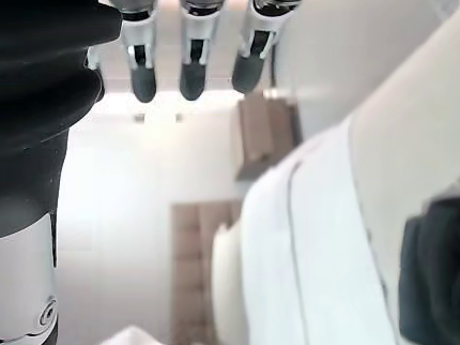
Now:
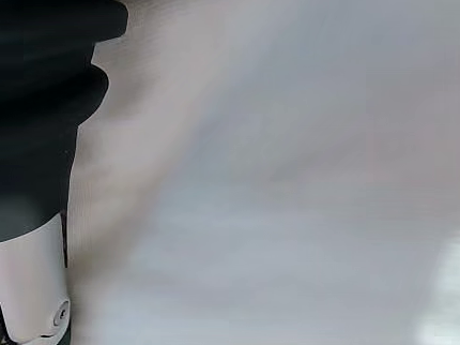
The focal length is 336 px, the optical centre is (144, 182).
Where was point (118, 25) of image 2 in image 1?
on the gripper
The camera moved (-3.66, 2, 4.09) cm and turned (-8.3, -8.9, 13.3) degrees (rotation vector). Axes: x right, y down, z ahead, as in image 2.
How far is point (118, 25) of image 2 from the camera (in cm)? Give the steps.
Same point in image 1: it moves with the camera, so can't triangulate
Depth ≈ 6.5 cm
